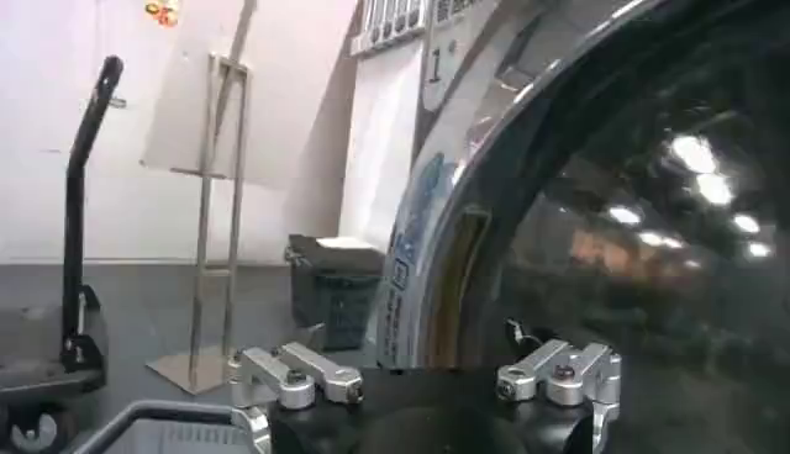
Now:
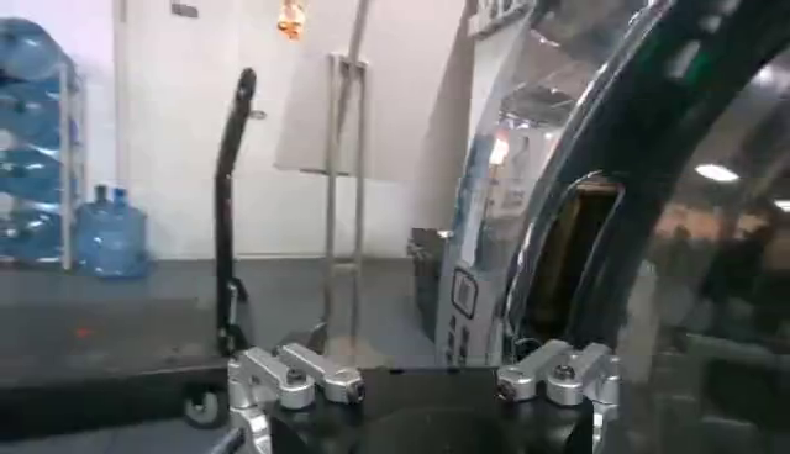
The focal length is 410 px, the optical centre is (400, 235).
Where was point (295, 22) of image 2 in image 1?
[167, 8]
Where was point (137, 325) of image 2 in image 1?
out of view
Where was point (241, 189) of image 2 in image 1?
[93, 187]
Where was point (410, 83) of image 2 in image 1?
[293, 92]
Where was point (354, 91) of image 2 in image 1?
[234, 94]
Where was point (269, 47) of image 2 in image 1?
[135, 29]
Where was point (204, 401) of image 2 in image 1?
[39, 424]
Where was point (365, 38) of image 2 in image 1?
[248, 43]
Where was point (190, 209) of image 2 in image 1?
[20, 204]
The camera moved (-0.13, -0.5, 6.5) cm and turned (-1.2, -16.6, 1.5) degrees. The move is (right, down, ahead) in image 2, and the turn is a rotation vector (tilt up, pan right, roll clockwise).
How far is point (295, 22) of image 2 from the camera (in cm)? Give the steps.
Match in image 1: (167, 8)
Lens distortion: small
With the camera's turn undone = (167, 8) rotated by (1.2, 16.6, -1.5) degrees = (299, 27)
Parallax in y = 27 − 22 = 5 px, too small to triangulate
Estimated depth ≈ 273.0 cm
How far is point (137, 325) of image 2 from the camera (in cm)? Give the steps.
Match in image 1: out of view, so can't triangulate
Estimated depth ≈ 112.6 cm
